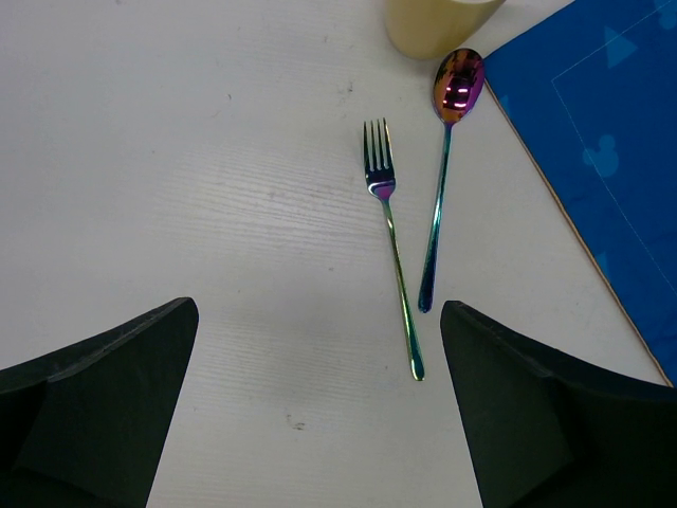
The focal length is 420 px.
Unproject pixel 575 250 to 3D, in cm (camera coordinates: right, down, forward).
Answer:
(20.4, -0.9, 34.6)

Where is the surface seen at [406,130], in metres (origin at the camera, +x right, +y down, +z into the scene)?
(0.059, -0.105, 0.334)

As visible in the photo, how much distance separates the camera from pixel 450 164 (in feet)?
1.107

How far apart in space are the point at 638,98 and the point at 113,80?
427 millimetres

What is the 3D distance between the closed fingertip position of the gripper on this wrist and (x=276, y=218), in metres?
0.190

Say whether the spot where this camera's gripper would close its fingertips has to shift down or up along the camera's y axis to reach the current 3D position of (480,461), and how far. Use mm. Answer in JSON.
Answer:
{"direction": "down", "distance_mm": 37}

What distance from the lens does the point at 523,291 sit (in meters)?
0.344

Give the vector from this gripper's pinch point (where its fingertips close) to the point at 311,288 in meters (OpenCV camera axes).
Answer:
(-0.013, 0.005, 0.182)

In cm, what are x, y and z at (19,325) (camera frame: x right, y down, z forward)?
(-24.3, 5.0, 31.6)

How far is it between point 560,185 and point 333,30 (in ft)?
0.735

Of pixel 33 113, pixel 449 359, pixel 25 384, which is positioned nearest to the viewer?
pixel 25 384

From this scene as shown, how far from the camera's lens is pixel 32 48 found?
312mm

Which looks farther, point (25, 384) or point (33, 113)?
point (33, 113)

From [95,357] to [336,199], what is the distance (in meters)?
0.257

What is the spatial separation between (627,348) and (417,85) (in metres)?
0.286

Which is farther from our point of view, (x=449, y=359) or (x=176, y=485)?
(x=176, y=485)

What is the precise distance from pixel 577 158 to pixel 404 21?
18.1 centimetres

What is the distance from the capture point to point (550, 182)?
340 millimetres

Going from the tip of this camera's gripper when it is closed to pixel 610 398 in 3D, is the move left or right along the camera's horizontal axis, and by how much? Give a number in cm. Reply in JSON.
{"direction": "right", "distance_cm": 4.6}

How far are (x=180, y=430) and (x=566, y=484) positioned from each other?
0.317 meters

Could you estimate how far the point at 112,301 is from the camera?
0.320m

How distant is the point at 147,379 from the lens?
111mm

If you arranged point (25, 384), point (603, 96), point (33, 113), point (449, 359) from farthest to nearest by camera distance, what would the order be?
point (603, 96) > point (33, 113) > point (449, 359) > point (25, 384)

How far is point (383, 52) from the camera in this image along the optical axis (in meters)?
0.331

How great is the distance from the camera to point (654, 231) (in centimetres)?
34.6

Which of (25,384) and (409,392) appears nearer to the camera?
(25,384)

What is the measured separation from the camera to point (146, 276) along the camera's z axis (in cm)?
32.2
